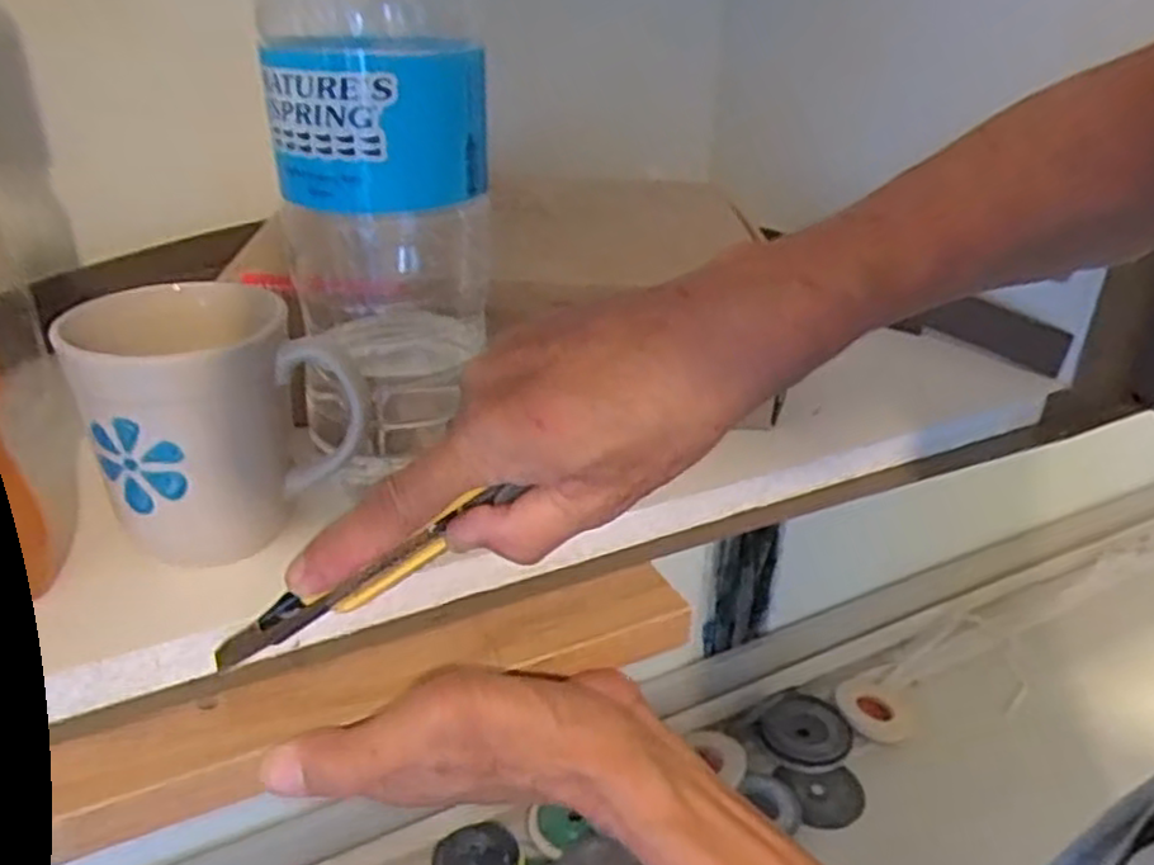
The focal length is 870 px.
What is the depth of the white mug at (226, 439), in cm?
32.8
